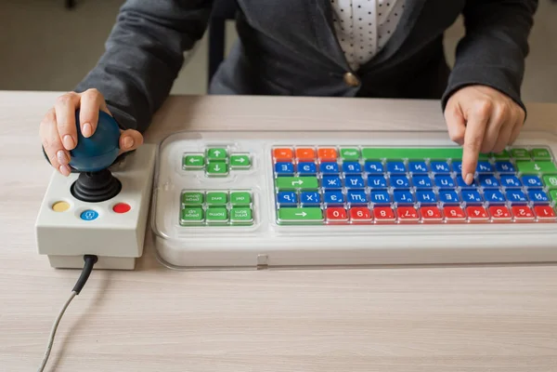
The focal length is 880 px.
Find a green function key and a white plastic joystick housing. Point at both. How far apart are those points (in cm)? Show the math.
Green function key: at (300, 215), depth ≈ 82.2 cm
White plastic joystick housing: at (97, 203), depth ≈ 78.6 cm
Difference in the image plane ≈ 18.2 cm
Depth difference = 82.2 - 78.6 = 3.6 cm
Total distance = √(difference in the image plane² + depth difference²) = √(18.2² + 3.6²) = 18.6 cm
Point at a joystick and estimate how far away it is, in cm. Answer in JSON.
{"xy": [96, 161], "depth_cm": 77.2}
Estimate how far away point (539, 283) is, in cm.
81.8
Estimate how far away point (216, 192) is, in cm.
83.5
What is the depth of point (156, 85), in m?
0.955
